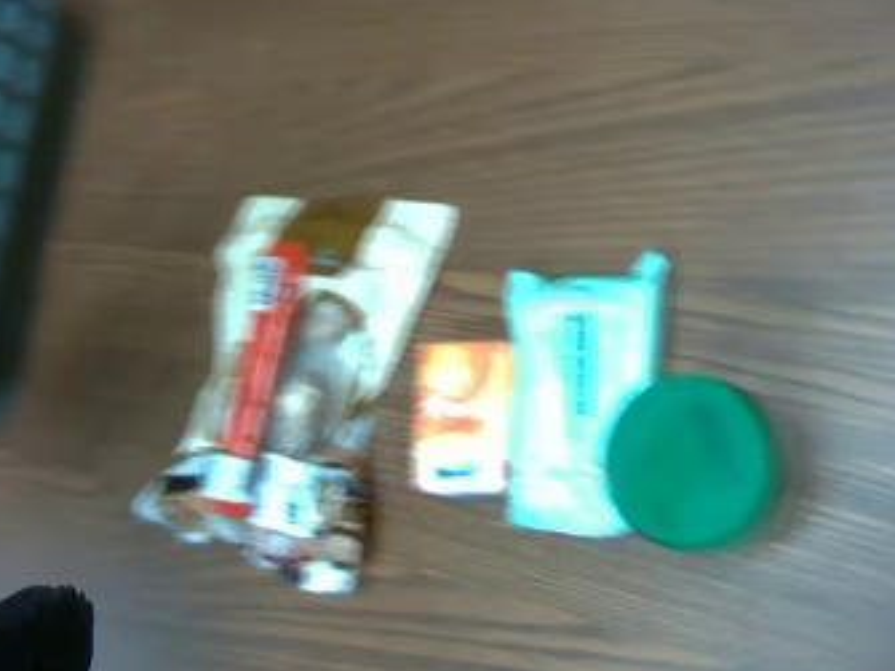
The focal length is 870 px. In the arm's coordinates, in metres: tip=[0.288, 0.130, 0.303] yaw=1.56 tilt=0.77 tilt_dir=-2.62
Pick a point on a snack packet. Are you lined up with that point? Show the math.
Snack packet: at (327, 263)
Going straight down, the gripper lands at: (836, 542)
Error right in the image ≈ -0.265 m
Error up in the image ≈ 0.150 m
Image right, in the arm's axes = (cos(yaw), sin(yaw)) = (cos(1.56), sin(1.56)) = (0.011, 1.000)
Image up, in the arm's axes = (-sin(yaw), cos(yaw)) = (-1.000, 0.011)
Move = error right · image right + error up · image up = -0.265 · (0.011, 1.000) + 0.150 · (-1.000, 0.011) = (-0.153, -0.263) m
New position = tip + move = (0.288, 0.130) + (-0.153, -0.263) = (0.135, -0.133) m
Distance to move = √((-0.153)² + (-0.263)²) = 0.304 m
Lined up (within 0.02 m)? 0.304 ≥ 0.02, so no
